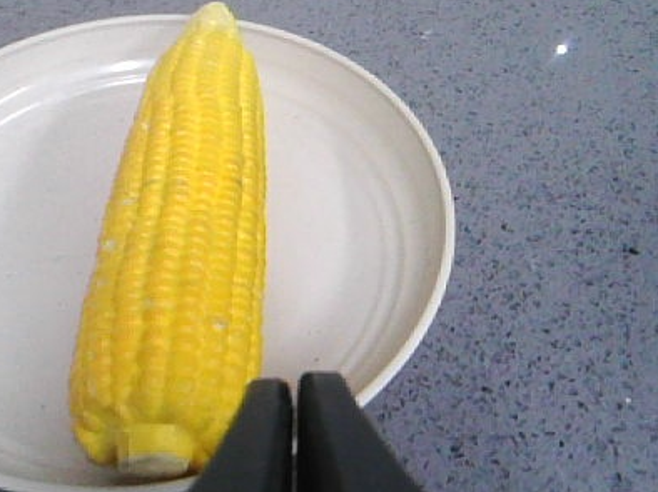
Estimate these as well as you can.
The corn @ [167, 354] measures 5 centimetres across.
